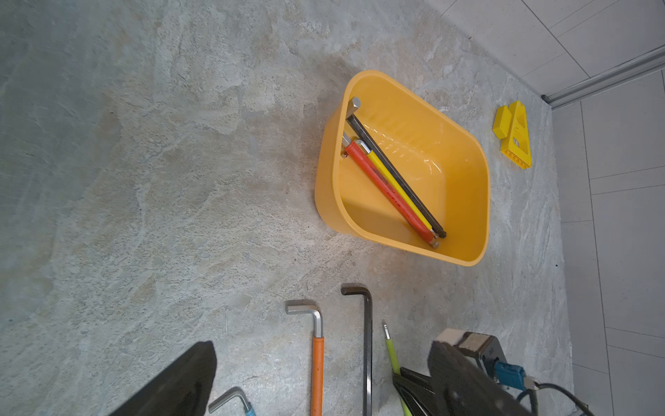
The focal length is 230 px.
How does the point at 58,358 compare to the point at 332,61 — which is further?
the point at 332,61

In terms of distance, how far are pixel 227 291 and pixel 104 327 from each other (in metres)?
0.085

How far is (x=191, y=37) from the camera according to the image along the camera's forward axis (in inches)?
8.55

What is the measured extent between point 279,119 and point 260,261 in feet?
0.468

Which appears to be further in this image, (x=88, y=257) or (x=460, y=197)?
(x=460, y=197)

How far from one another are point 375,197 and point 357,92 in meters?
0.120

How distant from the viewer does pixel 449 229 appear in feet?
1.132

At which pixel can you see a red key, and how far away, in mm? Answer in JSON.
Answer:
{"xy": [388, 194], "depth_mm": 299}

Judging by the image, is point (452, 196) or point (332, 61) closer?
point (332, 61)

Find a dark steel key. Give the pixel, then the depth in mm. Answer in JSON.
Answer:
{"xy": [396, 173], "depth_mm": 311}

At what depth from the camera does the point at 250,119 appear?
0.237 m

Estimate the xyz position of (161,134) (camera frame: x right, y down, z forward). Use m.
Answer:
(-0.137, -0.067, 0.199)

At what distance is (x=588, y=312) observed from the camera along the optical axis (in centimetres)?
55.9

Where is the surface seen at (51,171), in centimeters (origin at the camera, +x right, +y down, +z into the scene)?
(-19.3, -3.2, 16.4)

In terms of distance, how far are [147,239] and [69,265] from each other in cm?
4.8

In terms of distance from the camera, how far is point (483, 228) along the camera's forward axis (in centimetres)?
30.8

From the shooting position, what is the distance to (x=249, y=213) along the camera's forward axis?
0.744 ft

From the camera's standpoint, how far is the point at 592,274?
561 millimetres

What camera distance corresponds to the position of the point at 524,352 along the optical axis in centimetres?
45.3
